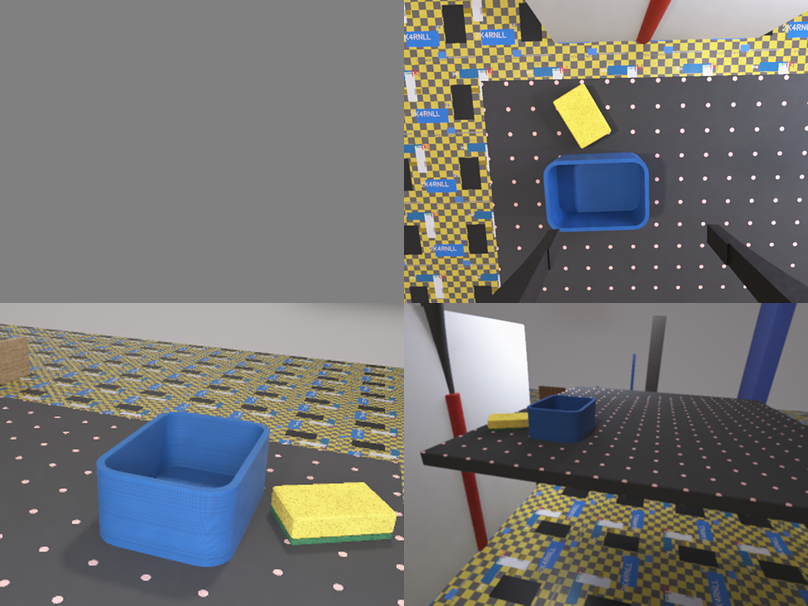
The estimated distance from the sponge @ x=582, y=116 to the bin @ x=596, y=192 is 156 millimeters.
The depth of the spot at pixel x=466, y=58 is 1100 millimeters.
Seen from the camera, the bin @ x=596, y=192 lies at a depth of 453 millimeters.
